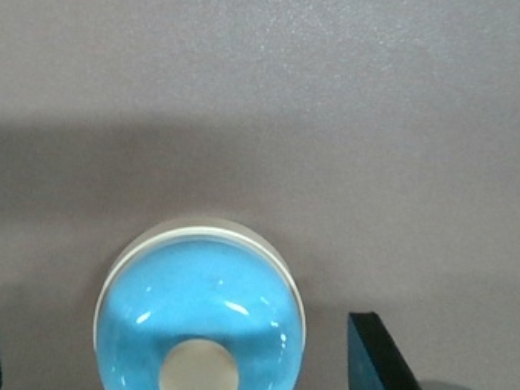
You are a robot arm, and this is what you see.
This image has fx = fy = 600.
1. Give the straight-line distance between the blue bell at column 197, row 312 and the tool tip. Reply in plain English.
Around 24 millimeters to the blue bell at column 197, row 312.
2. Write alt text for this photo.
A shiny blue round lid with a pale rim and knob sits on a grey-brown surface, seen from above.
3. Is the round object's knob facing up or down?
The knob is facing up, towards the camera.
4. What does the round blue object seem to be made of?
It looks like glazed ceramic or enamelled metal, with a glossy finish.
